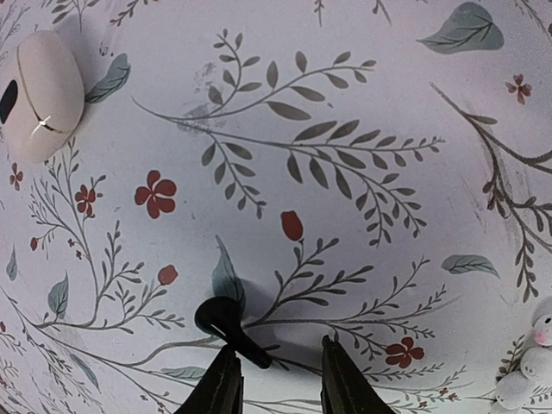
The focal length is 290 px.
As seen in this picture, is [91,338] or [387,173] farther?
[91,338]

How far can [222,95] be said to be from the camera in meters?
0.088

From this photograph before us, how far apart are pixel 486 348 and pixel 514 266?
1.35 inches

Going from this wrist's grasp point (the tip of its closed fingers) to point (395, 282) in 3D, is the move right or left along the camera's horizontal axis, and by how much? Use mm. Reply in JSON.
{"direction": "right", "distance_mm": 37}

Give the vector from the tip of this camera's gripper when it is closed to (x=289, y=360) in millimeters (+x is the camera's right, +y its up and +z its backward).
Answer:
(3, -4, -4)

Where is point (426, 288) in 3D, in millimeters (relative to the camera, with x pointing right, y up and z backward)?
(49, -28, -86)

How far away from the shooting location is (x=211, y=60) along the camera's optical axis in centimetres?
8.7

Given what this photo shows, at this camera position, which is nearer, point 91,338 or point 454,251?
point 454,251

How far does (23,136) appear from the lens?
0.263 ft

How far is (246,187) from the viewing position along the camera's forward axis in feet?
0.298

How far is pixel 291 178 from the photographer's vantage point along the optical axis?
88 millimetres

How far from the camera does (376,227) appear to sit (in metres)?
0.086

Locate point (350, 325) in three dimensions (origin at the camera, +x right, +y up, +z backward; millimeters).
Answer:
(25, -41, -92)

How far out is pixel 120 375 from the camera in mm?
113

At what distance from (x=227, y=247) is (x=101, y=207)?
54mm

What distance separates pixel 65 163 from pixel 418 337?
15.4cm

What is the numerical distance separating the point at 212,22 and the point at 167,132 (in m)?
0.041

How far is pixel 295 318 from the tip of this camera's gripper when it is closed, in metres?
0.015

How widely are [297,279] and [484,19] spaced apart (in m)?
0.112

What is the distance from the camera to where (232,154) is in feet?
0.295

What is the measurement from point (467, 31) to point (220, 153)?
93 mm

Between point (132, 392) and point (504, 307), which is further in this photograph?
point (132, 392)

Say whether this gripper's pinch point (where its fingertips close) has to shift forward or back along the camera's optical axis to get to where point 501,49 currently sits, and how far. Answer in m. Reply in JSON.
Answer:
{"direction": "back", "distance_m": 0.023}

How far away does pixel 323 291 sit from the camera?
9.1 centimetres

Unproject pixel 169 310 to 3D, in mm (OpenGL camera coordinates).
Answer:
(-41, -40, -102)
